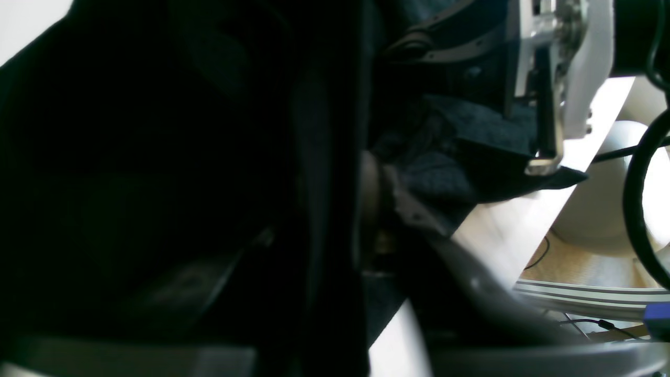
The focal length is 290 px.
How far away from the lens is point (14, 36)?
125mm

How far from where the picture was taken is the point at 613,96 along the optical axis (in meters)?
0.274

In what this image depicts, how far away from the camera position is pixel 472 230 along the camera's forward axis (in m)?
0.195

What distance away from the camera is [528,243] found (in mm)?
210

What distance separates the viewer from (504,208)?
20.8 centimetres

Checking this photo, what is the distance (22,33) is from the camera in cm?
12.5

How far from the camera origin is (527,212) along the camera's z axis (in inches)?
8.44

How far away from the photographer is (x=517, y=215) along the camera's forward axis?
0.211m
